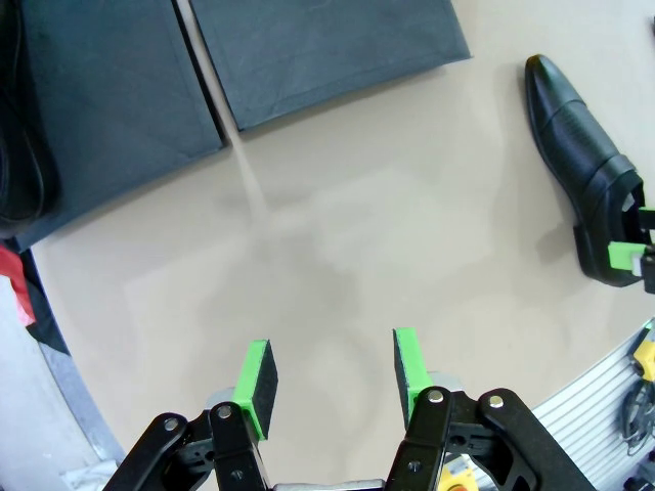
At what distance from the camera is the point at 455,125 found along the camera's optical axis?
1.157 ft

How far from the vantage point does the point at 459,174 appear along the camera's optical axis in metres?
0.36

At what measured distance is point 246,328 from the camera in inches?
13.58

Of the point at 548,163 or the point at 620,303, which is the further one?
the point at 620,303

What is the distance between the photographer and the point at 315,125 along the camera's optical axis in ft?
1.11

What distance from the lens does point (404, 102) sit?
1.135 feet

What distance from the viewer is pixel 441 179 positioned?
13.97 inches

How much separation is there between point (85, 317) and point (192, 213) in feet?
0.54

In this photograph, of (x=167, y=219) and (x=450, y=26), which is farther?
(x=167, y=219)

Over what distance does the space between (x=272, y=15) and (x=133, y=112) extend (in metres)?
0.13

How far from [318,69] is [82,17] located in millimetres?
209

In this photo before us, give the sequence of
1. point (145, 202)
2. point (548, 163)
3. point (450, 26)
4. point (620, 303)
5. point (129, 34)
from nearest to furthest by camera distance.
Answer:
point (129, 34)
point (450, 26)
point (145, 202)
point (548, 163)
point (620, 303)

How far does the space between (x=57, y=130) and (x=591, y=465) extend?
1.04m

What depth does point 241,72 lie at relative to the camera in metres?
0.26

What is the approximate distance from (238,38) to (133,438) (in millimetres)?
413

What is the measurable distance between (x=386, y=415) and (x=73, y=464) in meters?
1.67

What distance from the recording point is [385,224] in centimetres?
35.2

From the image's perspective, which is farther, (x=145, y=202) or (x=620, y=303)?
(x=620, y=303)

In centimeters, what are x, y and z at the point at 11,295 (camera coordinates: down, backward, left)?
(18.1, -113.4, 131.7)

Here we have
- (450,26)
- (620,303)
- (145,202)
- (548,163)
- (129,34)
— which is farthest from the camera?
(620,303)

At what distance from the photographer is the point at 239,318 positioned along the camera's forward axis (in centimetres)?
34.4

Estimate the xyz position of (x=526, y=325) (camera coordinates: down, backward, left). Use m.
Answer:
(0.084, -0.376, -0.225)

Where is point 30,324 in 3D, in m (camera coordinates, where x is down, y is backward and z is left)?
(0.186, -0.715, 0.759)
